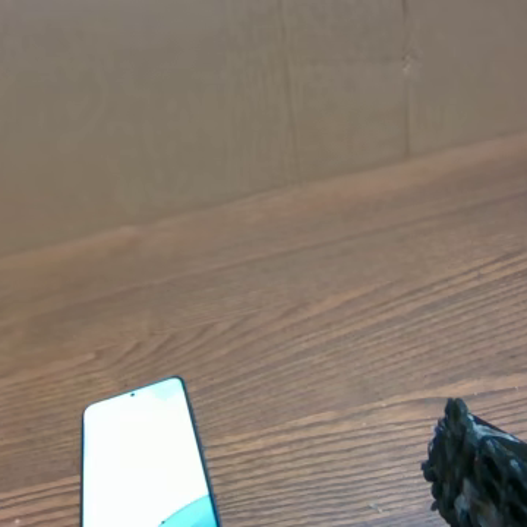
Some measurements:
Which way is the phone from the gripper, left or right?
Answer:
left
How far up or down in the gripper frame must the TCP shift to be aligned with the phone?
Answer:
16.2 cm down
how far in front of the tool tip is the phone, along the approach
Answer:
about 11.9 cm
